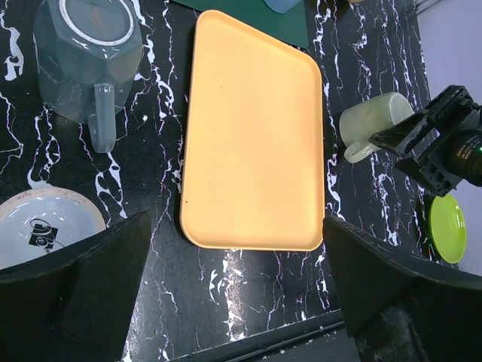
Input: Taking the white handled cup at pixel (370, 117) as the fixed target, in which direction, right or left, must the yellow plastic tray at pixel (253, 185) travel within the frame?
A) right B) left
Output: A
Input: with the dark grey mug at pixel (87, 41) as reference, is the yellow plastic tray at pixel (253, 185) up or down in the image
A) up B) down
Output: B
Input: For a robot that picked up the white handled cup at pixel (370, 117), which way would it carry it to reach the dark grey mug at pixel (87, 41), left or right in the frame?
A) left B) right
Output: A
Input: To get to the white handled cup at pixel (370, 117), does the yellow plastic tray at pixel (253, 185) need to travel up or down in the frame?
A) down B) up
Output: B
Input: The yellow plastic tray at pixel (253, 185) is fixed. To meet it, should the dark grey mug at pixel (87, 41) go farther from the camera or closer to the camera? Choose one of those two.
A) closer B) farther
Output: B
